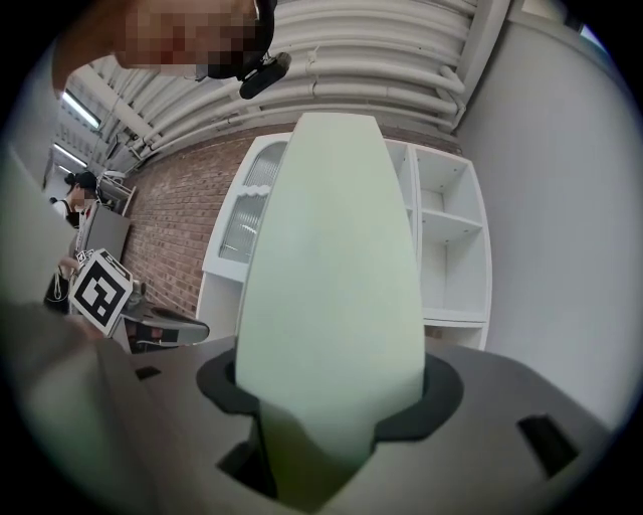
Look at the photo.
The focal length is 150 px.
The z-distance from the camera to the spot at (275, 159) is fifty-five centimetres.
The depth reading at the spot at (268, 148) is fifty-seven centimetres.
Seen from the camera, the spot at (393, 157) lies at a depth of fifty-eight centimetres.
